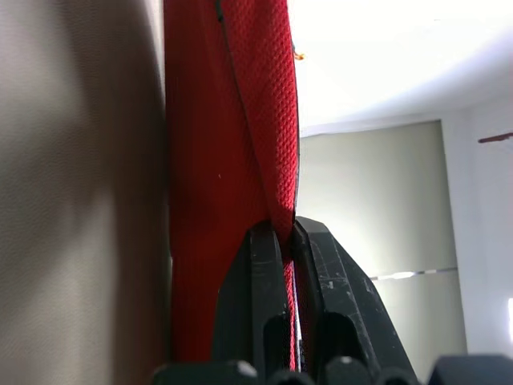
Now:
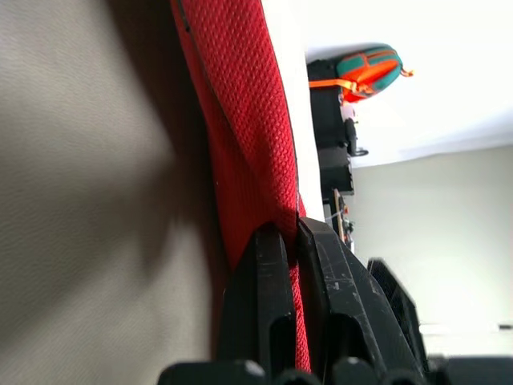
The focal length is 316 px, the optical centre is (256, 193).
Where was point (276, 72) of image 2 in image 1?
moved
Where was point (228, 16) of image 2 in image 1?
moved
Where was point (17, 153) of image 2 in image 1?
out of view
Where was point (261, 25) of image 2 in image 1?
moved
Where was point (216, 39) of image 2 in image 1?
moved
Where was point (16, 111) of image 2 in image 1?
out of view
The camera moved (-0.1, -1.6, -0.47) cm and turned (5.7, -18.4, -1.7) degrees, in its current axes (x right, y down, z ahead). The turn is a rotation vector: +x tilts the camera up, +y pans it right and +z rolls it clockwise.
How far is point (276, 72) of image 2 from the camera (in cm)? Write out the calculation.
Same point in image 1: it moved, so can't triangulate
Depth by eye ≈ 7.7 cm
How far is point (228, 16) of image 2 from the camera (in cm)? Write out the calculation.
Same point in image 1: it moved, so can't triangulate
Depth by eye ≈ 7.2 cm
